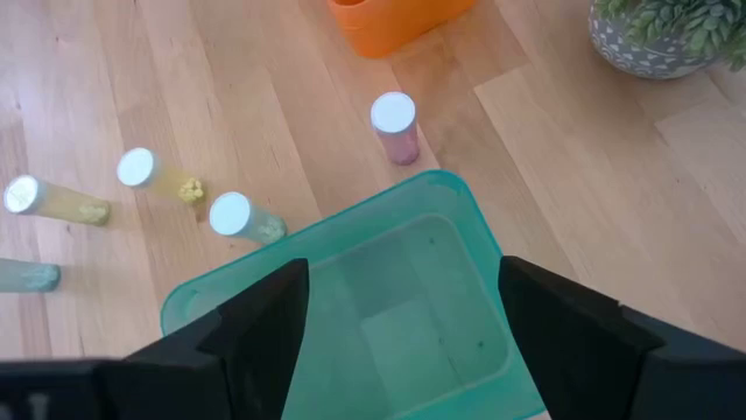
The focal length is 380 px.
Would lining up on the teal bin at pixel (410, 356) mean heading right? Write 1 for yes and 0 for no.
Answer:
1
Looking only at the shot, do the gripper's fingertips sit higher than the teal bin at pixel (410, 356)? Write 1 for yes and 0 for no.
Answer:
1.
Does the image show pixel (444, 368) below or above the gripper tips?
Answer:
Below.
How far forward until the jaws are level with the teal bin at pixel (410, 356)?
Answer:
10.1 cm.
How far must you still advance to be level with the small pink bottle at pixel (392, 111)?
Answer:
13.2 cm.
